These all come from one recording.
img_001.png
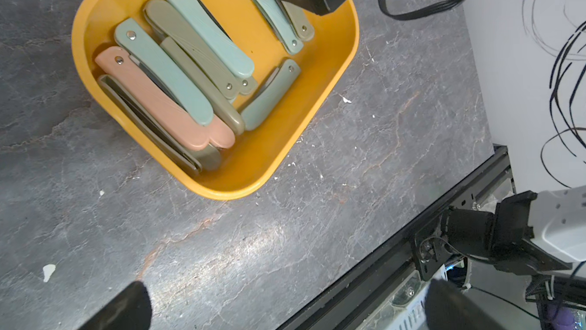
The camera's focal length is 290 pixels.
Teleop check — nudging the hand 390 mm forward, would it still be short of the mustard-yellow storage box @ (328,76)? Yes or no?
No

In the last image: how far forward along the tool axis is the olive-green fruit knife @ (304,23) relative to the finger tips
About 278 mm along the axis.

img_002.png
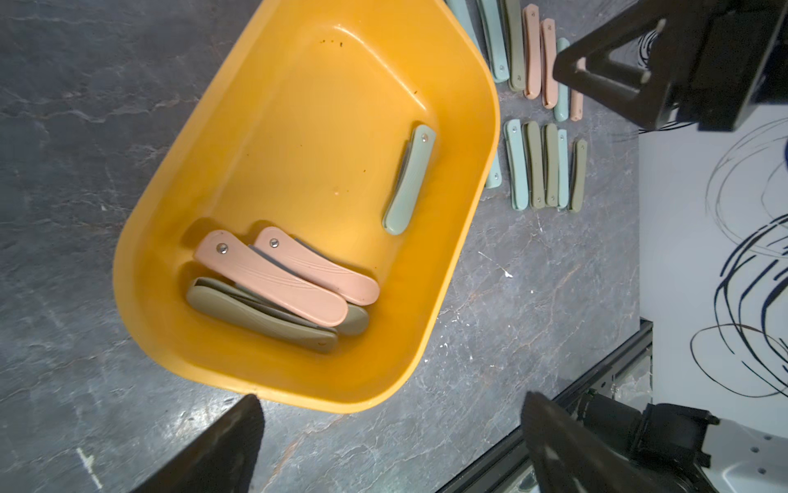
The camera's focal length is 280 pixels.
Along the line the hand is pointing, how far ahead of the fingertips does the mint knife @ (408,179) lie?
Still 176 mm.

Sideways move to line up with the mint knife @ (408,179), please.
My estimate is 16 mm to the right.

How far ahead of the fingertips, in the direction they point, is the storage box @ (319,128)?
Something like 157 mm.

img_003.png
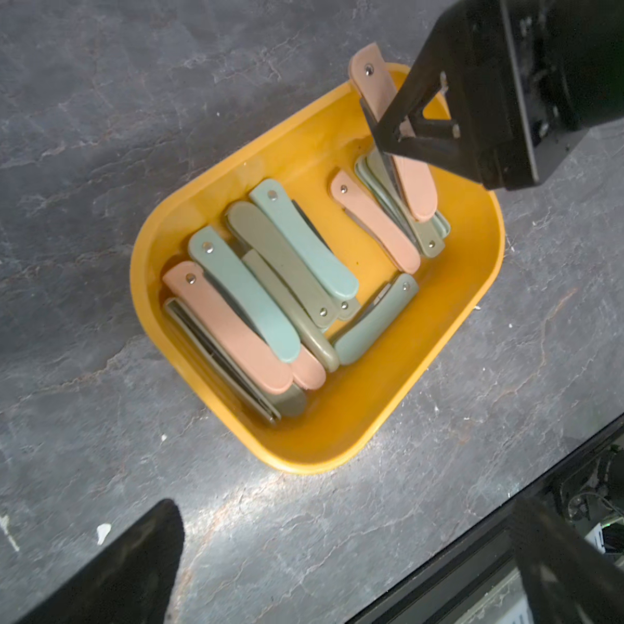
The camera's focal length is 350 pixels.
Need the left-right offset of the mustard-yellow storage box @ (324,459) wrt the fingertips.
Roughly 11 mm to the left for the mustard-yellow storage box @ (324,459).

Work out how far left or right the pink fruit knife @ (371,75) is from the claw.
16 mm to the right or so.

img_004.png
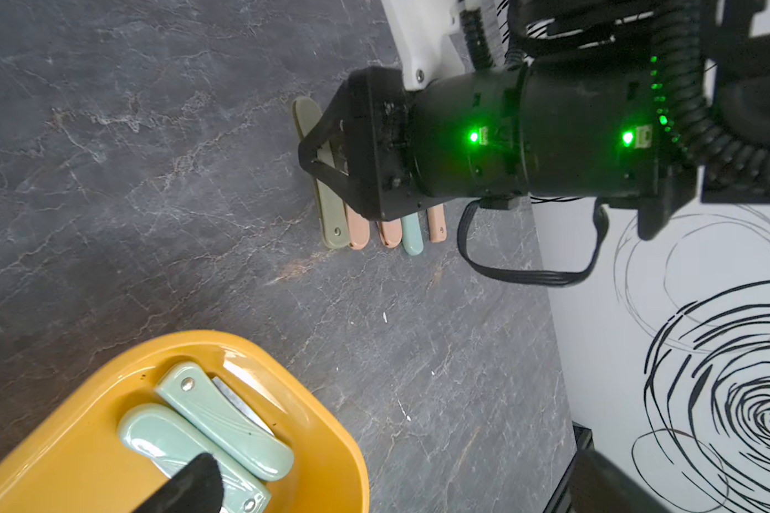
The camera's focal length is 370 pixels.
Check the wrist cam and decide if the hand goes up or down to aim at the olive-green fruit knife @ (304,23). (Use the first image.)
Shift up, then it points at the olive-green fruit knife @ (304,23).

